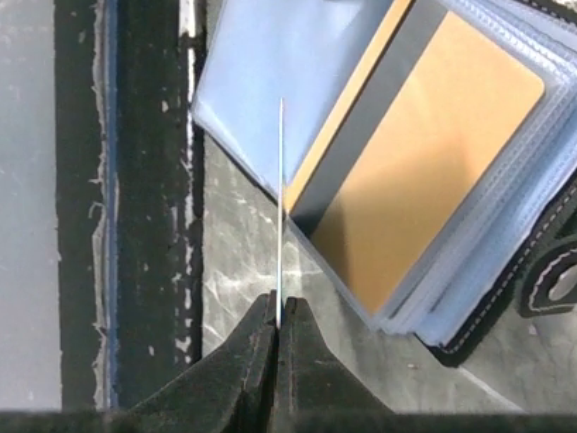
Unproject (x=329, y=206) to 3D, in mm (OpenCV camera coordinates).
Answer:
(13, -3, 198)

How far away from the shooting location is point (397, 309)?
184 mm

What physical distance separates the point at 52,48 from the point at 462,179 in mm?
268

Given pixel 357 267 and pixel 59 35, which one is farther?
pixel 59 35

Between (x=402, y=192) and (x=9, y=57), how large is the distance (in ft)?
1.00

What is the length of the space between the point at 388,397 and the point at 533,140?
101mm

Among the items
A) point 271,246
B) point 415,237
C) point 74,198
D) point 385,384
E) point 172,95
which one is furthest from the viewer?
point 74,198

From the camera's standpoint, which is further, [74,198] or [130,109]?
[74,198]

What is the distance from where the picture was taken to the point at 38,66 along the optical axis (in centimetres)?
35.8

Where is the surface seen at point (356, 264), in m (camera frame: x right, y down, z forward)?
(0.021, 0.015, 0.191)

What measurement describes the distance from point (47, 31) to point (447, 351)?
286mm

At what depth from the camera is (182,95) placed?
276 millimetres

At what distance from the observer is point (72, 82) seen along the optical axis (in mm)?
331

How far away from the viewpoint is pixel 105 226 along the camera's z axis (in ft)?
1.04

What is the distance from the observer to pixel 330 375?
0.302ft

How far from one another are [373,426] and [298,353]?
7.0 cm

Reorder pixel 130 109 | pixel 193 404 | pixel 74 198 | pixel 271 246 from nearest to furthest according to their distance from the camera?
pixel 193 404
pixel 271 246
pixel 130 109
pixel 74 198

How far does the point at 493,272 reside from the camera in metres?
0.17

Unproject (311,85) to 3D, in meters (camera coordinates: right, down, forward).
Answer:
(0.008, -0.043, 0.204)

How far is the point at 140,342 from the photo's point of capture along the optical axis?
308 mm

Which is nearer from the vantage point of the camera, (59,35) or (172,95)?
(172,95)

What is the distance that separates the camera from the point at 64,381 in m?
0.35

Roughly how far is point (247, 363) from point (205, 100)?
0.538 ft
